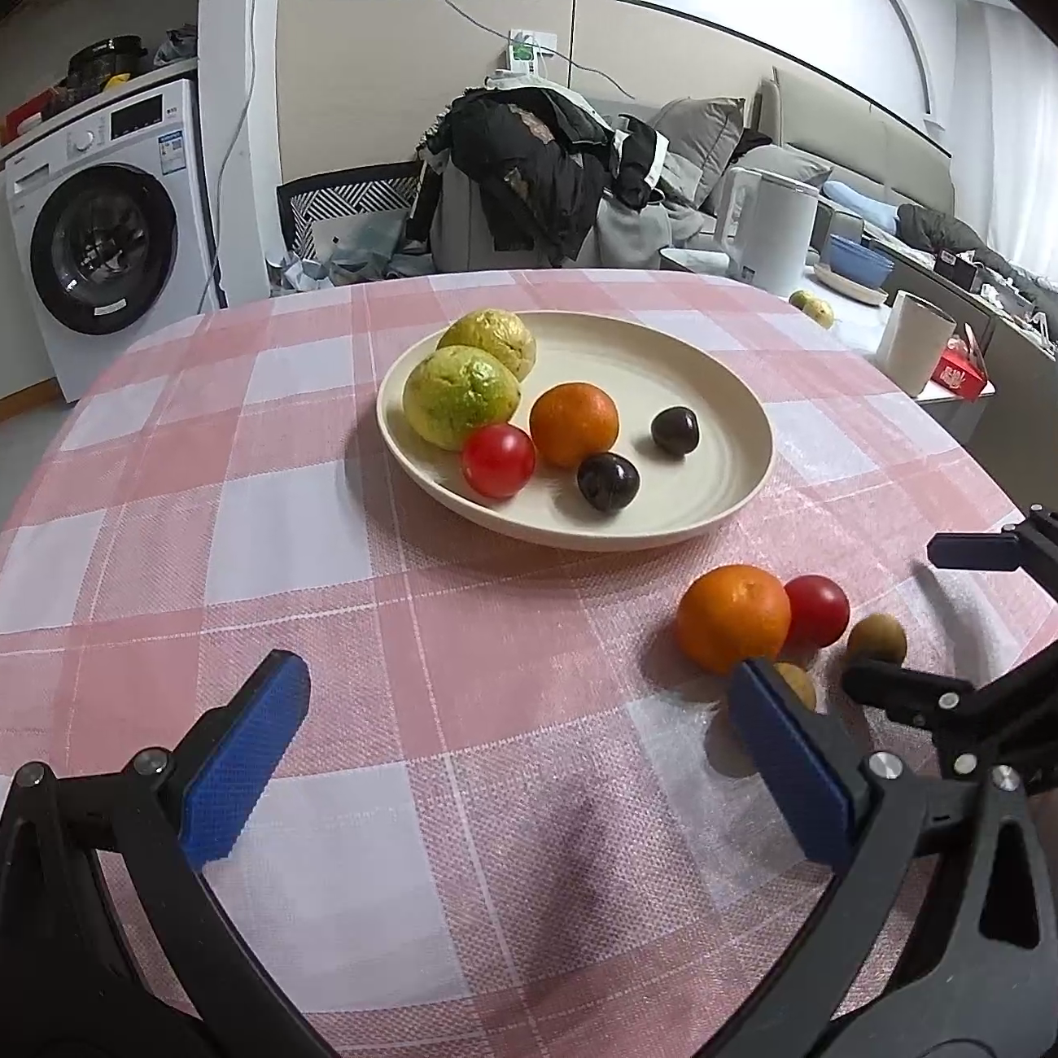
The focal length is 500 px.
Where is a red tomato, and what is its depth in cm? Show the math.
Position in the image: (496, 456)
Opposite edges: (477, 491), (518, 429)
Apparent span = √((518 - 477)² + (491 - 429)²) = 74 px
True span ≈ 3.0 cm
Depth = focal length · true span / apparent span = 500 · 3.0 / 74 = 20.3 cm
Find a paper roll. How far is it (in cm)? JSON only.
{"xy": [917, 332], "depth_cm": 48.2}
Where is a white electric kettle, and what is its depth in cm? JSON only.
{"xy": [776, 218], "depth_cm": 67.4}
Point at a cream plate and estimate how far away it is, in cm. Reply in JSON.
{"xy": [650, 373], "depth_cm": 30.0}
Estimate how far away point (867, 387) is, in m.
0.34
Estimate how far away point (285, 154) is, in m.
1.26
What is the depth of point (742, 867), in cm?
11.2
